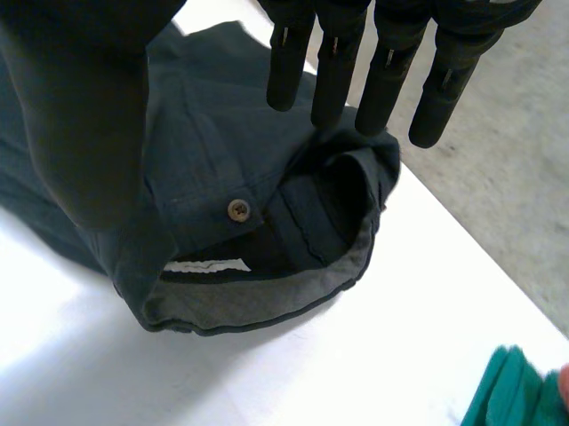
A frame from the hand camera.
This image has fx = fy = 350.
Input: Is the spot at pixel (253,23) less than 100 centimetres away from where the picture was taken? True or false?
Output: True.
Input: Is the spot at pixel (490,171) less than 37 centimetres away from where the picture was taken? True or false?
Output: False.
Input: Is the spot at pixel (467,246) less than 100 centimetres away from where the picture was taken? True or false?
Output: True.
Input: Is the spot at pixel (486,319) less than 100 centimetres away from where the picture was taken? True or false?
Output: True.
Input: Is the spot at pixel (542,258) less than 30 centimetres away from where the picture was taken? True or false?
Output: False.
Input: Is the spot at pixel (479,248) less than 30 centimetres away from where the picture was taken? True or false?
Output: False.
